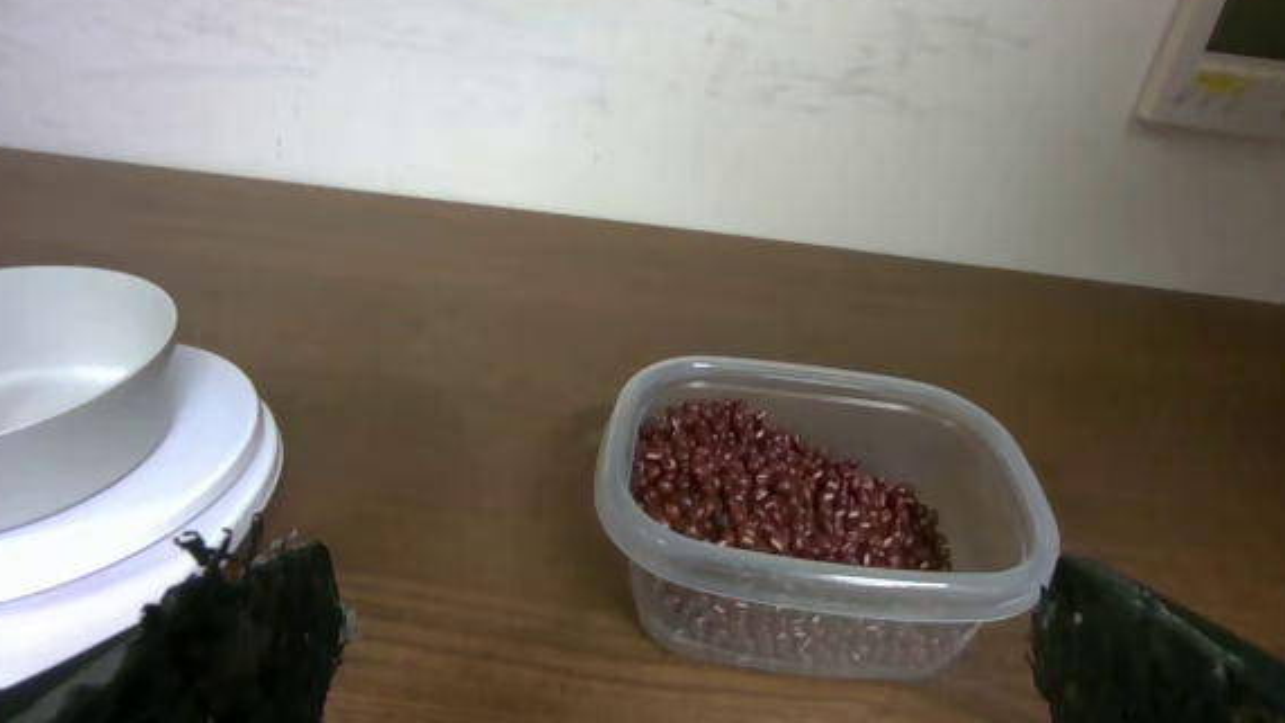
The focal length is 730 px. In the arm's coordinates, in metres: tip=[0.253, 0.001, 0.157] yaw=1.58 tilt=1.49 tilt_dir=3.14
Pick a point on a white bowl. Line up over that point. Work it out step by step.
White bowl: at (82, 320)
Where the gripper would land: below the picture
Offset right in the picture ≈ -0.251 m
Offset up in the picture ≈ 0.198 m
Picture right, in the arm's axes = (cos(yaw), sin(yaw)) = (cos(1.58), sin(1.58)) = (-0.009, 1.000)
Picture up, in the arm's axes = (-sin(yaw), cos(yaw)) = (-1.000, -0.009)
Move = offset right * picture right + offset up * picture up = -0.251 * (-0.009, 1.000) + 0.198 * (-1.000, -0.009) = (-0.196, -0.253) m
Goal = tip + move = (0.253, 0.001) + (-0.196, -0.253) = (0.057, -0.252) m
Distance to move = sqrt((-0.196)^2 + (-0.253)^2) = 0.320 m
Already lined up (within 0.02 m)? 0.320 >= 0.02, so no
